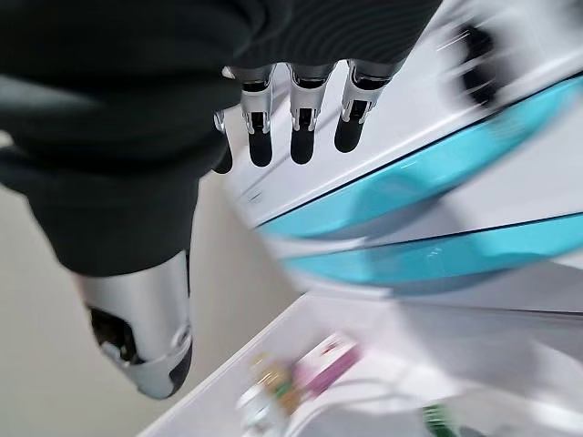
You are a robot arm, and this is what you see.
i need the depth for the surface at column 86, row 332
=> The surface at column 86, row 332 sits about 631 mm away.
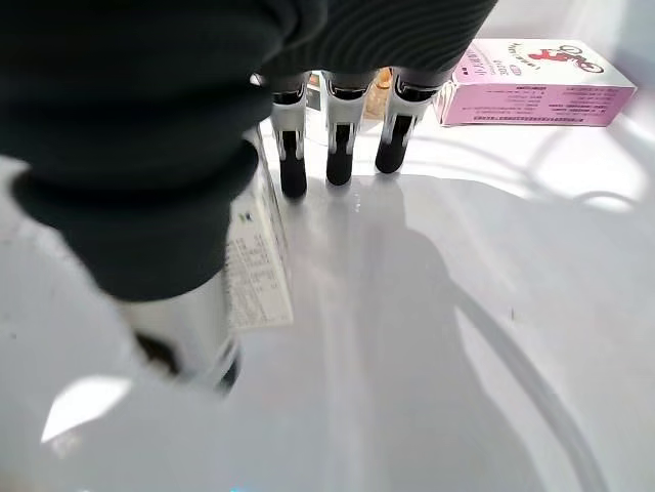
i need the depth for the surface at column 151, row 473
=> The surface at column 151, row 473 sits about 98 mm away.
